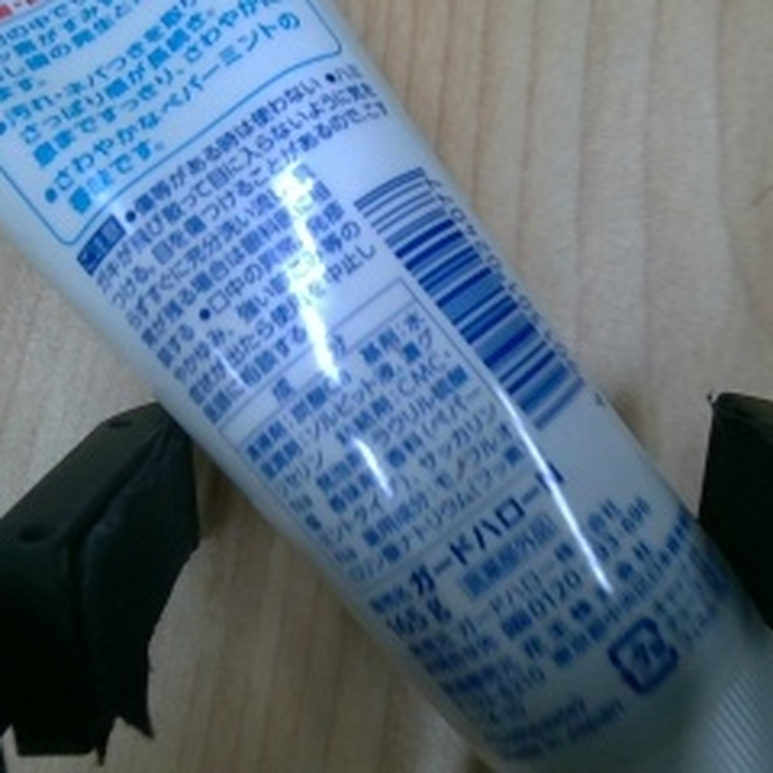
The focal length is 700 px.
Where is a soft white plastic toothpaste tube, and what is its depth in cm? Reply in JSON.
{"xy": [178, 140], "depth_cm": 8.1}
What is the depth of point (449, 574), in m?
0.081
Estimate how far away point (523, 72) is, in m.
0.104
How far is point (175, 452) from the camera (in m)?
0.080
